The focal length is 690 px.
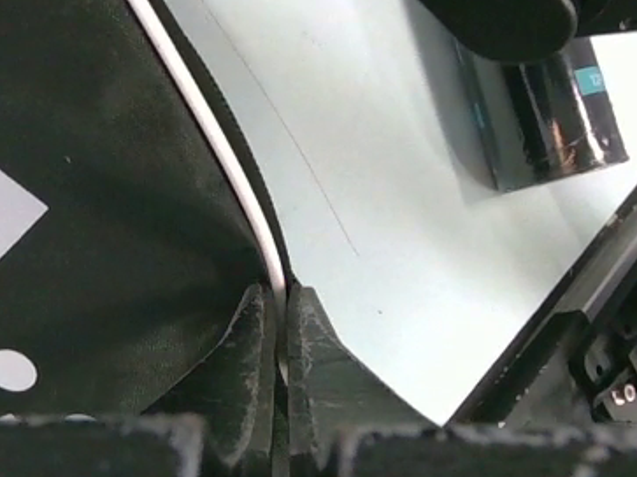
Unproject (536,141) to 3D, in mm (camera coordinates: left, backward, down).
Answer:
(-110, -349, -50)

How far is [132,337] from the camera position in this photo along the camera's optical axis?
0.180m

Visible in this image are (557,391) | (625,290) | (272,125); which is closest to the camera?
(272,125)

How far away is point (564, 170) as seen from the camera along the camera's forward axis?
0.347 meters

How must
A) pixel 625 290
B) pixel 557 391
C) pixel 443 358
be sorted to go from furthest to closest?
pixel 625 290 > pixel 557 391 > pixel 443 358

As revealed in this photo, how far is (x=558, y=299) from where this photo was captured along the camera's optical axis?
40.9cm

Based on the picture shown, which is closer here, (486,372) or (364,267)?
(364,267)

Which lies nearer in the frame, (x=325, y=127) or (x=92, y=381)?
(x=92, y=381)

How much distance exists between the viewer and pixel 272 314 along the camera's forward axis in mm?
127

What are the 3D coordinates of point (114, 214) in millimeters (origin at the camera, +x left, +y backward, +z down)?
(54, -180, -7)

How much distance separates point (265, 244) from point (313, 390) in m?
0.061

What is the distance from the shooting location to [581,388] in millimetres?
397

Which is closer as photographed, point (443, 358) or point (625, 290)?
point (443, 358)

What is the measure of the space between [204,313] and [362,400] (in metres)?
0.090

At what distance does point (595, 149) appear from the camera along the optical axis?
1.128 feet

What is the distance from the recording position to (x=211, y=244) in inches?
6.65

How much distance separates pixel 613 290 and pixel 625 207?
0.226 ft

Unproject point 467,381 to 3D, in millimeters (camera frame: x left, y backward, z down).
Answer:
(-76, -353, 72)

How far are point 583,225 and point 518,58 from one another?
0.280 meters

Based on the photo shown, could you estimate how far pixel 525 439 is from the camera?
0.113ft

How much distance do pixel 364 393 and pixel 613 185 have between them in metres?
0.419

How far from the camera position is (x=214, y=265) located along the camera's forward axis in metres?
0.168

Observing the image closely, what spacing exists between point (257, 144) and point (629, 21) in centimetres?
16.3
